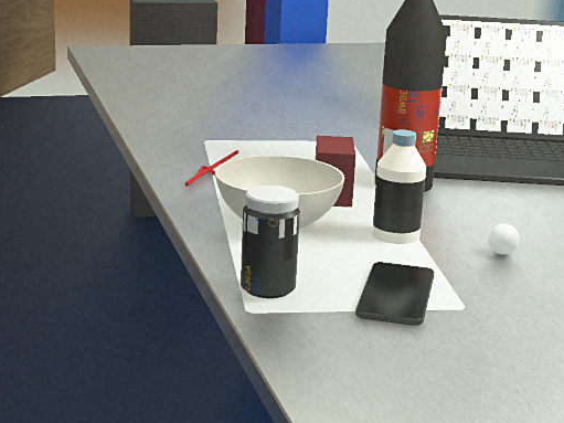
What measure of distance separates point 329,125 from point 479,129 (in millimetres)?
267

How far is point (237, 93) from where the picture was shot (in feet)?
7.180

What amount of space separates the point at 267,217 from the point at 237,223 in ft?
0.880

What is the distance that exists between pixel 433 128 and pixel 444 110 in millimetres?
319

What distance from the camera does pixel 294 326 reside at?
1.195m

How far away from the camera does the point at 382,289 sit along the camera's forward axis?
1.277 meters

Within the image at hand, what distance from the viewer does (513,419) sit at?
102.7cm

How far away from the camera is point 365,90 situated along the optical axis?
2.267 m

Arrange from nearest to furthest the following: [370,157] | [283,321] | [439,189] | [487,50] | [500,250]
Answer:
[283,321] → [500,250] → [439,189] → [370,157] → [487,50]

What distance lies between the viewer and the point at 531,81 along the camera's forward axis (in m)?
1.932

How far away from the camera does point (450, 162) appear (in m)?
1.762

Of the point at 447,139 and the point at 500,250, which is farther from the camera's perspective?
the point at 447,139

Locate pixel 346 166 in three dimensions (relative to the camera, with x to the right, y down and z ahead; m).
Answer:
(0.090, -0.063, 1.551)

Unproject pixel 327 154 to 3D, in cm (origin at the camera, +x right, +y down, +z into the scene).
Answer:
(6.3, -8.0, 154.5)

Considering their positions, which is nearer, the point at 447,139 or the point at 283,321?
the point at 283,321

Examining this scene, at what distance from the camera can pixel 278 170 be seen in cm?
156.3

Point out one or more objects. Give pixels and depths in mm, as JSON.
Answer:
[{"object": "laptop", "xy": [523, 104], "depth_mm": 1929}, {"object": "ball", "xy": [503, 239], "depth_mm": 1402}, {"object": "phone", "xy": [395, 294], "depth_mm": 1267}, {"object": "bottle", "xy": [400, 191], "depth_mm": 1418}]

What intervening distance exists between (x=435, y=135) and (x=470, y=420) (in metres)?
0.687
